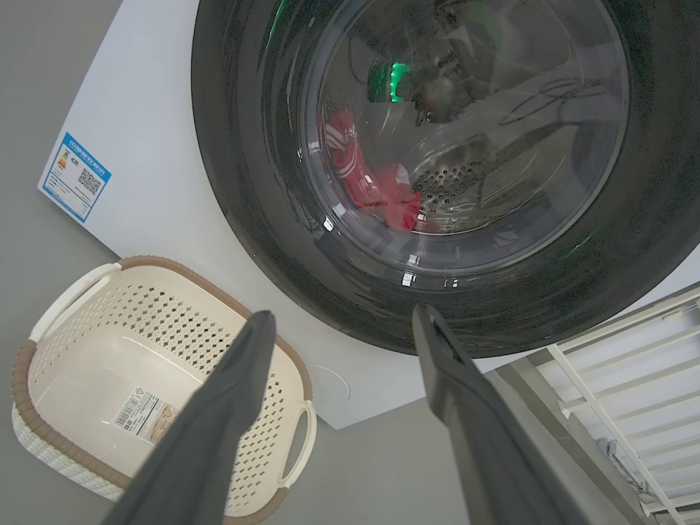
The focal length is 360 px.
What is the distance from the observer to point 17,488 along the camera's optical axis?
1.029ft

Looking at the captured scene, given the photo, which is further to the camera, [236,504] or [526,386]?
[526,386]

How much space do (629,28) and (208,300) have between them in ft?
1.65

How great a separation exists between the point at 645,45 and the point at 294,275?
1.242ft

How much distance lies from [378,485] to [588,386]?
1.16m

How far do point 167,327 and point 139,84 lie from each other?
0.970ft

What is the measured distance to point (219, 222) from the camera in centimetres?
43.0

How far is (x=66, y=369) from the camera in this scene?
1.311ft

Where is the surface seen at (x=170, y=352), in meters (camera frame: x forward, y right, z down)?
(0.489, -0.244, 0.123)

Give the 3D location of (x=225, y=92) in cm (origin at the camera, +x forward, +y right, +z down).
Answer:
(31.4, -11.1, -15.1)

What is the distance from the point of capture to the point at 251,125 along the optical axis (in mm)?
328

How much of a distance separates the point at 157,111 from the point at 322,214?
20.1 cm

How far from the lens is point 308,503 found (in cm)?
53.9

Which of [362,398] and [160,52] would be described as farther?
[362,398]

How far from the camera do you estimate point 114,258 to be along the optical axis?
1.625ft

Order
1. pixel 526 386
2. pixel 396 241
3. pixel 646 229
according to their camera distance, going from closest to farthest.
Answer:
1. pixel 646 229
2. pixel 396 241
3. pixel 526 386

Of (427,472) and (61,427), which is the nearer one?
(61,427)

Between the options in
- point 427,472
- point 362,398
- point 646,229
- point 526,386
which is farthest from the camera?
point 526,386

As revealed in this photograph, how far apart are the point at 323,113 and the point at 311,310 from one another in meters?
0.22

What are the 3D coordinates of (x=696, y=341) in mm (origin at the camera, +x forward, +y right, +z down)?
(1219, 1225, 281)

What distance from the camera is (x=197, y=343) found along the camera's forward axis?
489 millimetres

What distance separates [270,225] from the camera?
376 mm

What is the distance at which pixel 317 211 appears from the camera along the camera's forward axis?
0.38 meters
